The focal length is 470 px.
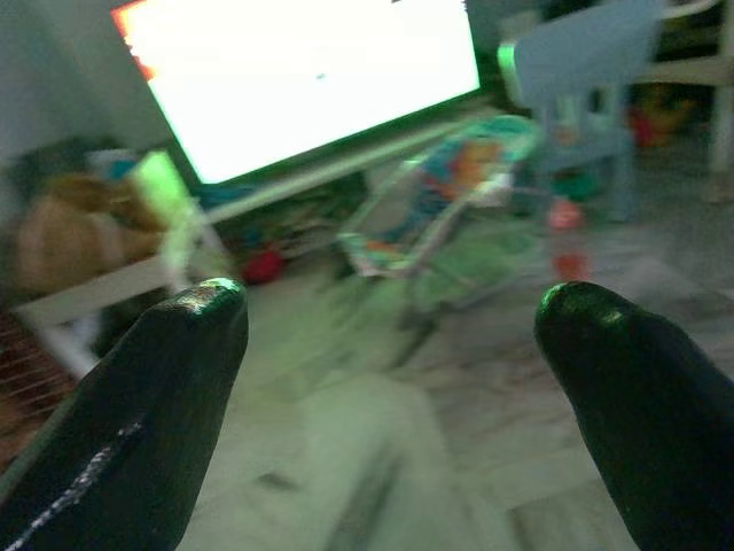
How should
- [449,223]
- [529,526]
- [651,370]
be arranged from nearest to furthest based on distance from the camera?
[651,370]
[529,526]
[449,223]

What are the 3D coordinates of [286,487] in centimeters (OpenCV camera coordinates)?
(-18.4, 45.8, 100.5)

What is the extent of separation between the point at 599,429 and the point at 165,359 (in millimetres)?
74

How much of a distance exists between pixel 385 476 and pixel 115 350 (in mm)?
978

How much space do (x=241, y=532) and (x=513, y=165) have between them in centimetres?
107.5

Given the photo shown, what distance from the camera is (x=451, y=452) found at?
0.96 m

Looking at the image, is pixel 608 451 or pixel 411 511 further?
pixel 411 511

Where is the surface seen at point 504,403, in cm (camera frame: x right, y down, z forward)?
(28.5, 27.7, 100.7)

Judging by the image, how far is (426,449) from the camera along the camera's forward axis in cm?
97.7

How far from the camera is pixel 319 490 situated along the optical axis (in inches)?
38.42

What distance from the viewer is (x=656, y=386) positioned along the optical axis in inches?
2.69

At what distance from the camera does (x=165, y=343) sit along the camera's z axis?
0.07m

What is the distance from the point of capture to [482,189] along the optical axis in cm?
119.9

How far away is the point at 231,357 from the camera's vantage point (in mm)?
97

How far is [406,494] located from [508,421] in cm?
25.6

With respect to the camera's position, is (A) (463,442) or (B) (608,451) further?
(A) (463,442)

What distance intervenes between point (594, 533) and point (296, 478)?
0.59 meters

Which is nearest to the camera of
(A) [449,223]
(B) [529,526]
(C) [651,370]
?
(C) [651,370]

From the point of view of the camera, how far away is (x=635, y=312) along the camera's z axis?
78 mm

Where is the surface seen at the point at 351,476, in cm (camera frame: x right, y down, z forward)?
(-4.2, 42.3, 97.8)

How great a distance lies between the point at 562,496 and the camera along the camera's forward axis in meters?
0.84
